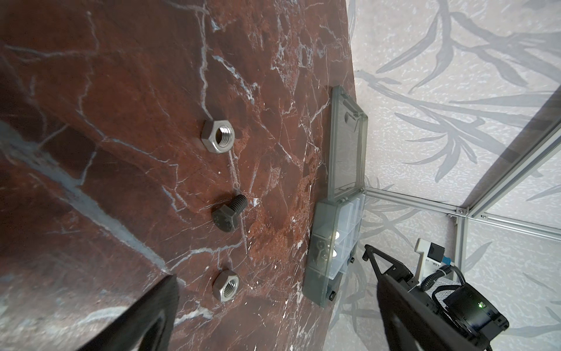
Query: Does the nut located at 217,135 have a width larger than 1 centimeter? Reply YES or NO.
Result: YES
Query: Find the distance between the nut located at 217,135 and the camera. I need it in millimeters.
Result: approximately 156 millimeters
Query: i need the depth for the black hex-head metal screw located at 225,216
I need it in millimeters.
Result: approximately 166 millimeters
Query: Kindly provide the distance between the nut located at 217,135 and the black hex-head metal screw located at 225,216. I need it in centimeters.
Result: approximately 6.2 centimeters
